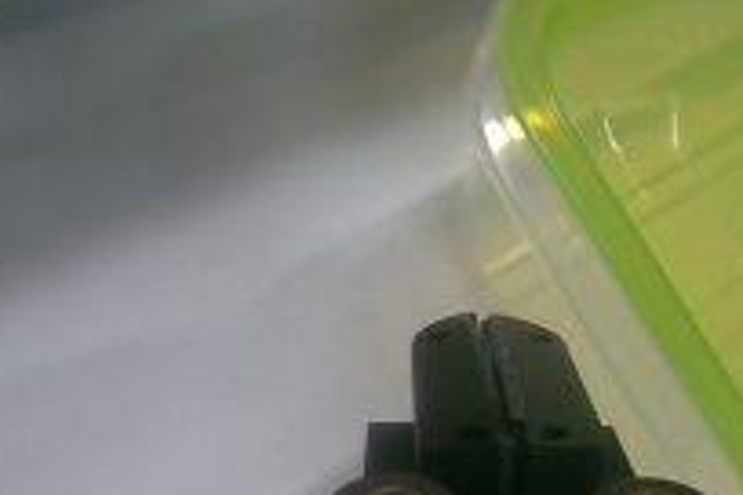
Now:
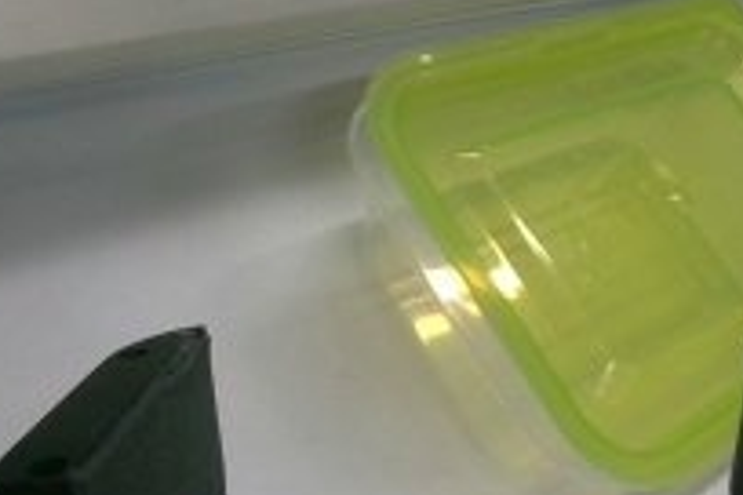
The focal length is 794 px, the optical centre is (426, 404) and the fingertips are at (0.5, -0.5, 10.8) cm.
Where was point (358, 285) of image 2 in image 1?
[457, 285]
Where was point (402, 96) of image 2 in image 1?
[550, 14]
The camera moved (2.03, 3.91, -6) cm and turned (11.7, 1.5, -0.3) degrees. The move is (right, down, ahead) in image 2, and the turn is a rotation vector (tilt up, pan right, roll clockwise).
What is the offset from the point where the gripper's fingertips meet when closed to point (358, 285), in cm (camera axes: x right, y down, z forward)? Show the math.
In image 1: (457, 285)
Lens distortion: small
With the camera's turn undone = (457, 285) rotated by (-11.7, -1.5, 0.3) degrees = (436, 448)
Parallax in y = 448 − 285 = 163 px
Pixels from centre = 448 − 404 = 44 px
Depth = (focal length × move down − pixels from centre × move ahead) ÷ parallax = (794 × 3.91 − 44 × (-6)) ÷ 163 = (3104.54 − (-264)) ÷ 163 = 3368.54 ÷ 163 = 20.7 cm
Right of the camera = (x − centre x) × depth ÷ focal length = (358 − 426) × 20.7 ÷ 794 = -1.8 cm
Down from the camera = (y − centre y) × depth ÷ focal length = (285 − 404) × 20.7 ÷ 794 = -3.1 cm
Offset = (right, down, depth) − fingertips = (-1.8, -3.1, 20.7) − (0.5, -0.5, 10.8) = (-2.3, -2.6, 9.9) cm
Between the fingers? no
